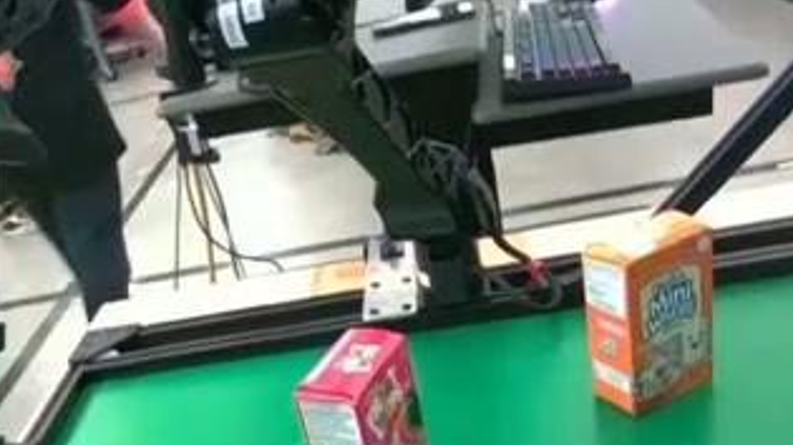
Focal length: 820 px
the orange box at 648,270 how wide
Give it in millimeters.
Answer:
approx. 84 millimeters
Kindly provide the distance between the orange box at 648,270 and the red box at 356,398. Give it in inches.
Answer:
approx. 8.5 inches
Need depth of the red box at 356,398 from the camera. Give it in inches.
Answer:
approx. 18.0 inches
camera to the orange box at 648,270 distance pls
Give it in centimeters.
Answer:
approx. 52.2 centimeters
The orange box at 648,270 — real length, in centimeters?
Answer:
approx. 13.2 centimeters
